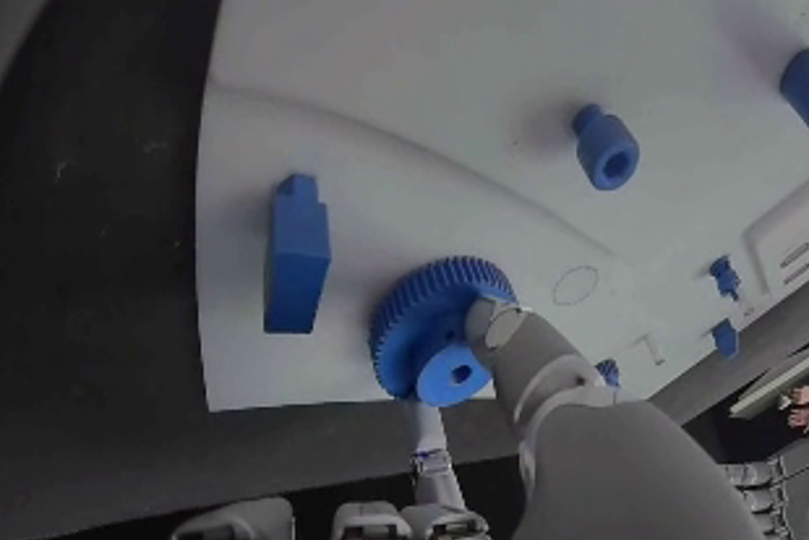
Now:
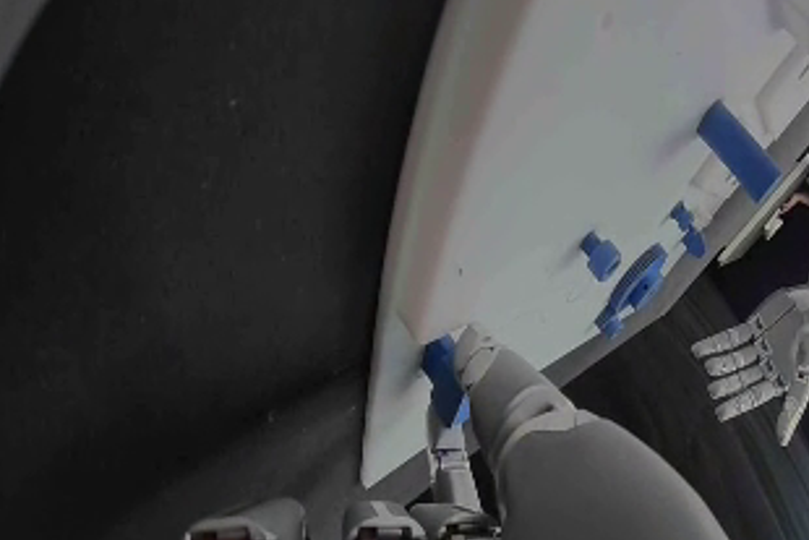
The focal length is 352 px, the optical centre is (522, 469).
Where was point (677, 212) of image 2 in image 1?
[719, 269]
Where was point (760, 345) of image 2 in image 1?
[776, 493]
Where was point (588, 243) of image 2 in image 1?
[586, 128]
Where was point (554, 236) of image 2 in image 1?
[522, 46]
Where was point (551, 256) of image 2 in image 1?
[514, 102]
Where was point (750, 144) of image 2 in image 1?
out of view
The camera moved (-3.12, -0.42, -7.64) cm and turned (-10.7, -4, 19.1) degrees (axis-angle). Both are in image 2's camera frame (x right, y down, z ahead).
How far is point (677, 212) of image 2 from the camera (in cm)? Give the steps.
Match in image 1: (719, 269)
Lens distortion: too large to triangulate
Estimated depth ≈ 22.0 cm
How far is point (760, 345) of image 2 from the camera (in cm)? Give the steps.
Match in image 1: (776, 493)
Lens distortion: too large to triangulate
Estimated depth ≈ 33.8 cm
